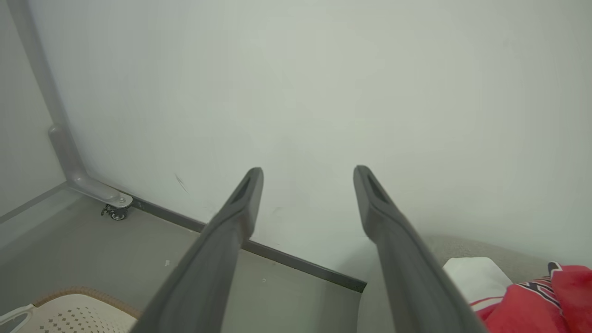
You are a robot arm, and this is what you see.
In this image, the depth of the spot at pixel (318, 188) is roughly 19 in.
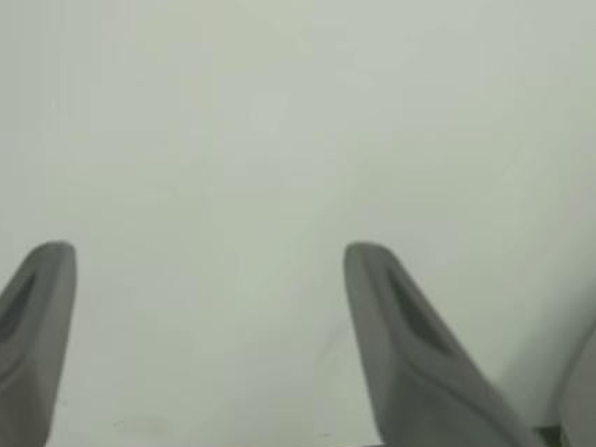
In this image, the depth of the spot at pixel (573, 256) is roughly 27 in.
